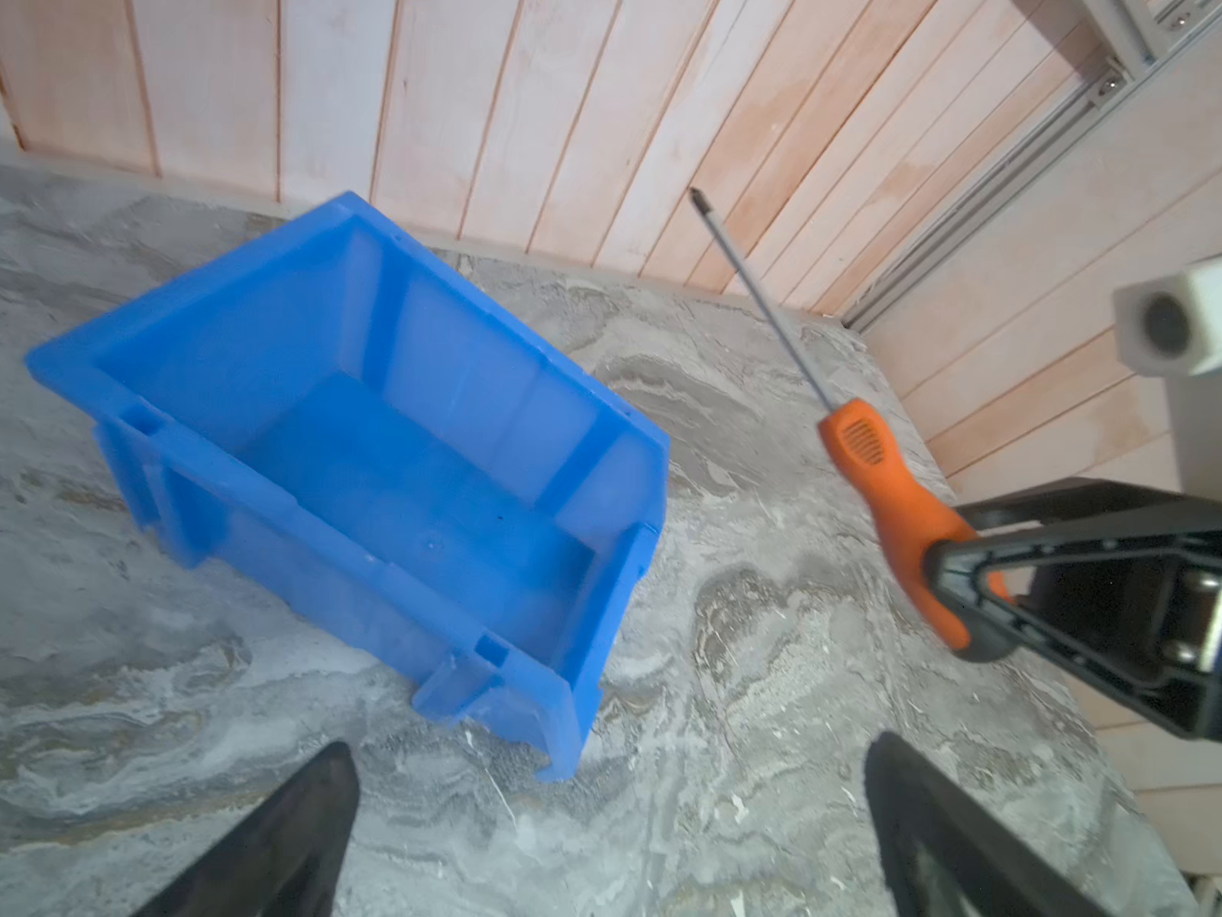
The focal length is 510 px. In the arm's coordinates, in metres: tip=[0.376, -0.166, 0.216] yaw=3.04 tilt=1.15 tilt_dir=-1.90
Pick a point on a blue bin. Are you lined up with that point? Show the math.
Blue bin: at (347, 434)
Spot straight below the gripper: (412, 833)
Error right in the image ~ -0.080 m
Error up in the image ~ 0.188 m
Image right, in the arm's axes = (cos(yaw), sin(yaw)) = (cos(3.04), sin(3.04)) = (-0.995, 0.101)
Image up, in the arm's axes = (-sin(yaw), cos(yaw)) = (-0.101, -0.995)
Move = error right * image right + error up * image up = -0.080 * (-0.995, 0.101) + 0.188 * (-0.101, -0.995) = (0.061, -0.195) m
New position = tip + move = (0.376, -0.166) + (0.061, -0.195) = (0.437, -0.361) m
Distance to move = sqrt(0.061**2 + (-0.195)**2) = 0.204 m
Lined up (within 0.02 m)? 0.204 >= 0.02, so no
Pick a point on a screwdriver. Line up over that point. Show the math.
Screwdriver: at (913, 517)
Spot straight below the gripper: (412, 833)
Error right in the image ~ 0.122 m
Error up in the image ~ 0.080 m
Image right, in the arm's axes = (cos(yaw), sin(yaw)) = (cos(3.04), sin(3.04)) = (-0.995, 0.101)
Image up, in the arm's axes = (-sin(yaw), cos(yaw)) = (-0.101, -0.995)
Move = error right * image right + error up * image up = 0.122 * (-0.995, 0.101) + 0.080 * (-0.101, -0.995) = (-0.129, -0.067) m
New position = tip + move = (0.376, -0.166) + (-0.129, -0.067) = (0.247, -0.233) m
Distance to move = sqrt((-0.129)**2 + (-0.067)**2) = 0.145 m
Lined up already (within 0.02 m)? 0.145 >= 0.02, so no
